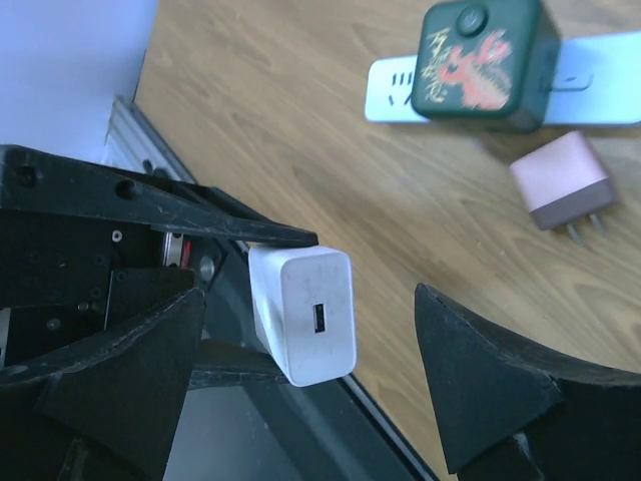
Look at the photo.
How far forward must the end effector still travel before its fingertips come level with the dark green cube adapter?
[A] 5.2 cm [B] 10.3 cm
[B]
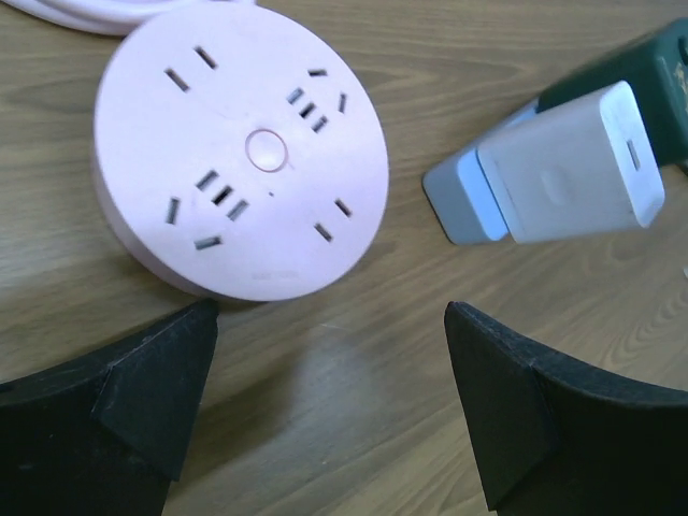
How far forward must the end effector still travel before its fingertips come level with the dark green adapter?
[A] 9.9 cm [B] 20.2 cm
[A]
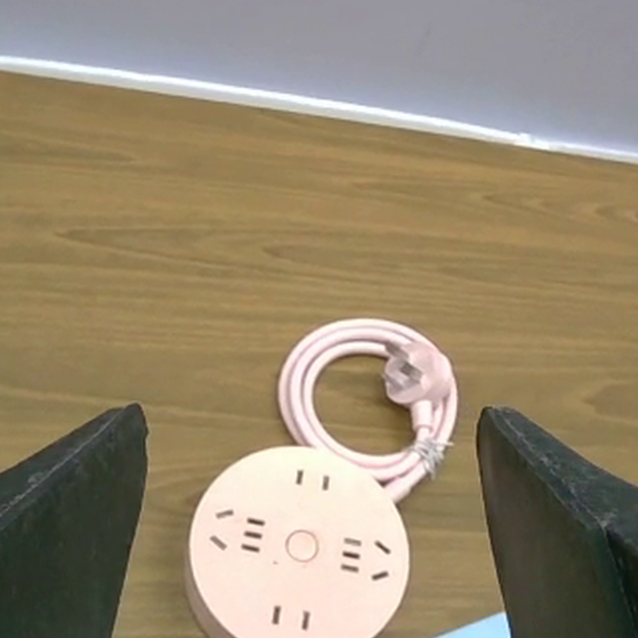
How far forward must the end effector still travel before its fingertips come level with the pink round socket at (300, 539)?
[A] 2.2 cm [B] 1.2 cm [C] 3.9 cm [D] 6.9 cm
[D]
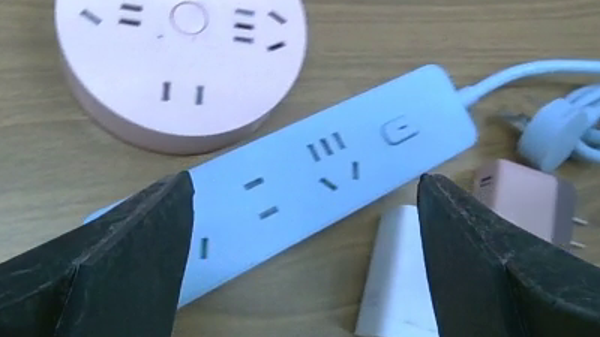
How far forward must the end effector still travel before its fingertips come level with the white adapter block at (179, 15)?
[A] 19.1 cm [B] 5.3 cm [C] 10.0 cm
[C]
